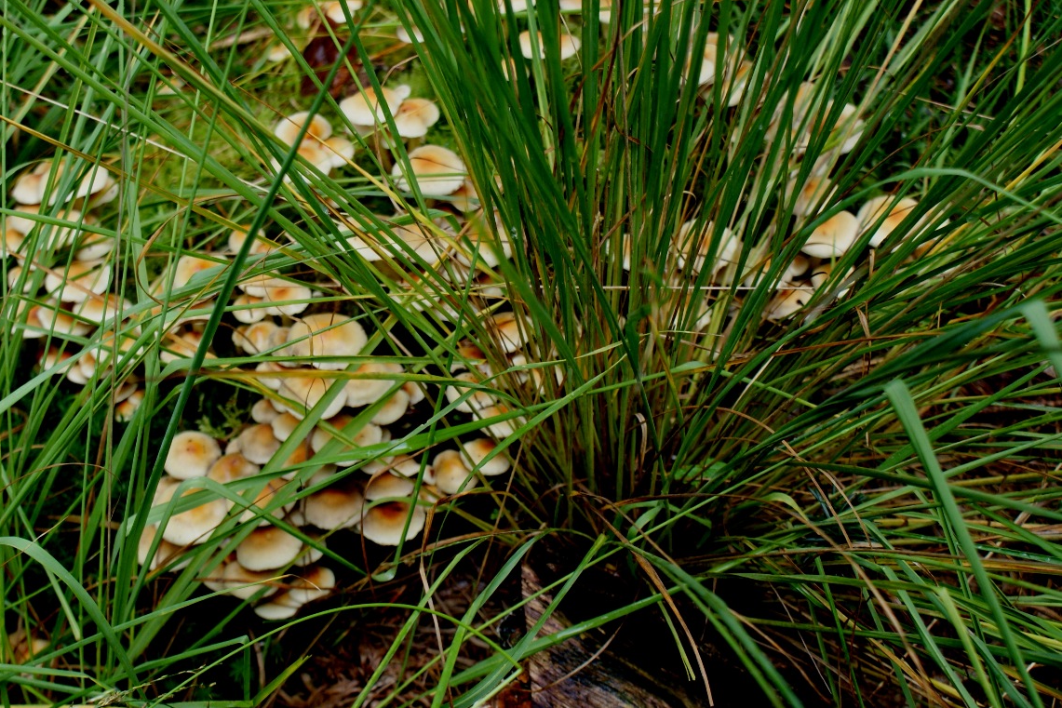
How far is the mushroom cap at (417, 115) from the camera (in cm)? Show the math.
Opposite edges: (394, 117), (439, 117)
Actual size ≈ 3.4 cm
Size in pixels = 439 - 394 = 45 px
Focal length ≈ 1820 px
Depth = focal length · actual size / size in pixels = 1820 · 3.4 / 45 = 137.5 cm
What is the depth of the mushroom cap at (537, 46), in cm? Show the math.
Opposite edges: (519, 44), (581, 46)
Actual size ≈ 4.8 cm
Size in pixels = √((581 - 519)² + (46 - 44)²) = 62 px
Depth = focal length · actual size / size in pixels = 1820 · 4.8 / 62 = 140.9 cm
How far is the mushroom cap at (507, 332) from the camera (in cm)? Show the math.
Opposite edges: (507, 311), (507, 353)
Actual size ≈ 2.8 cm
Size in pixels = 353 - 311 = 42 px
Depth = focal length · actual size / size in pixels = 1820 · 2.8 / 42 = 121.3 cm
